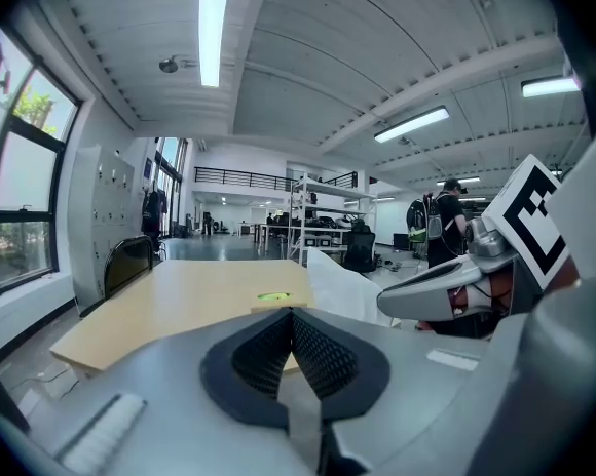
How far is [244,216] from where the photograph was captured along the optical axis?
5096 mm

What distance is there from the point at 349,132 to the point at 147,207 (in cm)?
371.6

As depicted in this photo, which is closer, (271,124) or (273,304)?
(273,304)

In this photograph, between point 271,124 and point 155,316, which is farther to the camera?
point 271,124

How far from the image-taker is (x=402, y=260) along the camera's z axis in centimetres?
480.0

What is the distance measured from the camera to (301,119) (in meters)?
2.143

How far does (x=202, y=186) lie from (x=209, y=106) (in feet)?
9.716

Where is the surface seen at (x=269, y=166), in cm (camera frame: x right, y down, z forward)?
(-90.5, -232.3, 469.8)

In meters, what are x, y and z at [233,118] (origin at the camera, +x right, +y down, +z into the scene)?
(-0.944, -1.792, 1.853)

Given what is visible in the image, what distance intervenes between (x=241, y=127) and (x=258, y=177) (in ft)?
7.723

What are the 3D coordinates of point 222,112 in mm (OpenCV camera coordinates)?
(-1155, -1960, 1844)

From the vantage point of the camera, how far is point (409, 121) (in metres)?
1.441

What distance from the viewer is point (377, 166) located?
12.025 feet

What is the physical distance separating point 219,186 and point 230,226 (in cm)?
138.8

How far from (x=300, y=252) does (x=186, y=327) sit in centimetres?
226.9

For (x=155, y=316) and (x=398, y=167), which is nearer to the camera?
(x=155, y=316)

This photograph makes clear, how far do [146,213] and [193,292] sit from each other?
9.022 ft

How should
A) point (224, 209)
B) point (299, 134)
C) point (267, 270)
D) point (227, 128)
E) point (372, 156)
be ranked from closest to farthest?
1. point (267, 270)
2. point (227, 128)
3. point (299, 134)
4. point (372, 156)
5. point (224, 209)

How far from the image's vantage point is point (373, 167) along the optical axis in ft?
12.153

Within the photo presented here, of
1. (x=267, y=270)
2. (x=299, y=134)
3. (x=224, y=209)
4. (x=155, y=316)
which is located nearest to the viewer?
(x=155, y=316)

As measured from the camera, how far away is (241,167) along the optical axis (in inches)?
173.31

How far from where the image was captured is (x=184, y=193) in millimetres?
3846

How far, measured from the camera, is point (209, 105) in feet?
5.343
